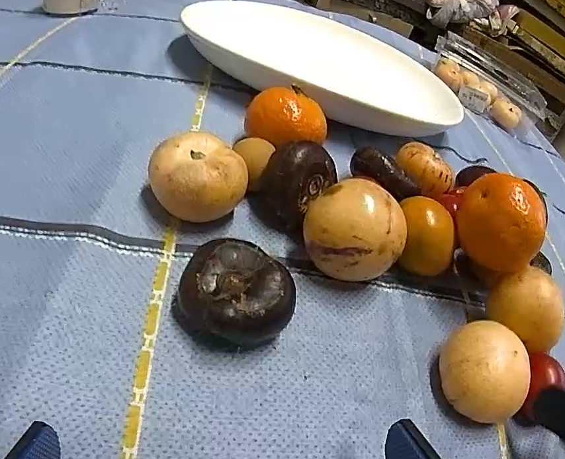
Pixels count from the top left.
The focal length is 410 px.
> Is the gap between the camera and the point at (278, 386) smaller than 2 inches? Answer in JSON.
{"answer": false}
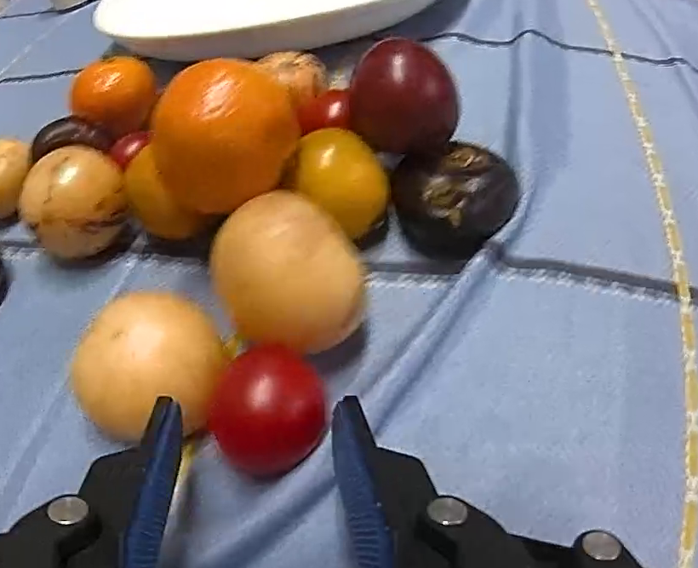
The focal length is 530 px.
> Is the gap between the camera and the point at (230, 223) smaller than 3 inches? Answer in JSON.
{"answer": false}
